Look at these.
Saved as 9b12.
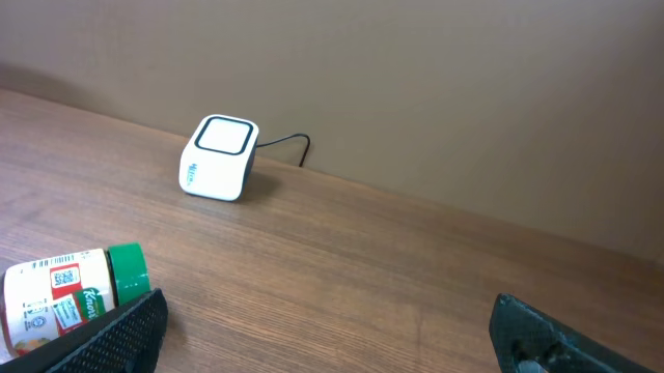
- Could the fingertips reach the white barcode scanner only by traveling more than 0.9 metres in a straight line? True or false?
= False.
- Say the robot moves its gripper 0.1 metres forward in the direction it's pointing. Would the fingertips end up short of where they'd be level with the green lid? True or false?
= True.
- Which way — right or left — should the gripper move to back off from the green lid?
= right
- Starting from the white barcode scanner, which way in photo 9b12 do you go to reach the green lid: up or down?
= down
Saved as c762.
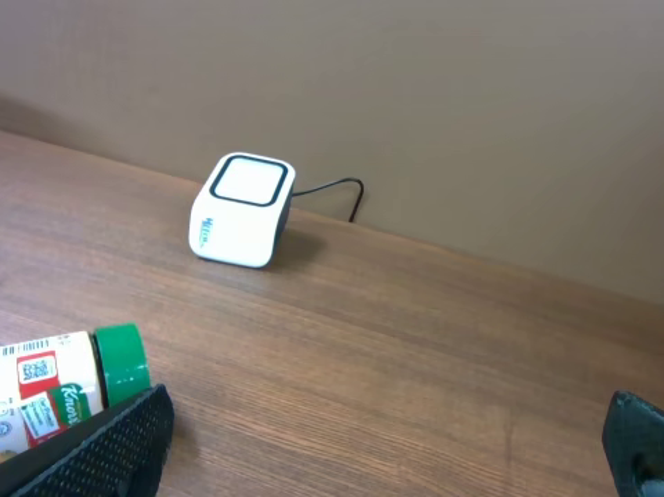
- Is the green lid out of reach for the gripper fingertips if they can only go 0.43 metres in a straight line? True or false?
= False.
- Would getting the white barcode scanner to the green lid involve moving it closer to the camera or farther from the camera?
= closer
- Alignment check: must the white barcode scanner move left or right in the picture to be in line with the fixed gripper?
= right
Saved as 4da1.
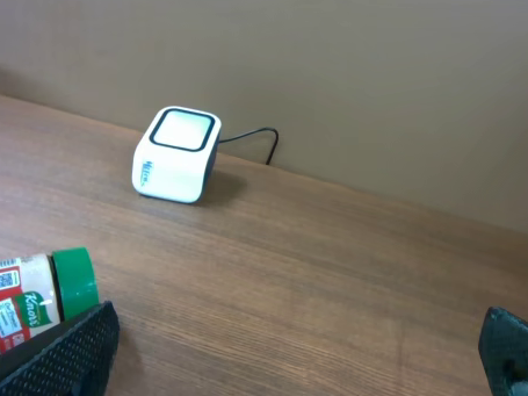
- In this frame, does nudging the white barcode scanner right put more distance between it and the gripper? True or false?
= False.
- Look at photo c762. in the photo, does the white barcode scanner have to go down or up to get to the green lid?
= down
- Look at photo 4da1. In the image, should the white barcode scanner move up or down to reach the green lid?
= down
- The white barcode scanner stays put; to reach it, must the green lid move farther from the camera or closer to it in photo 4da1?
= farther
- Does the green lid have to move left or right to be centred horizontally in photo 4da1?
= right
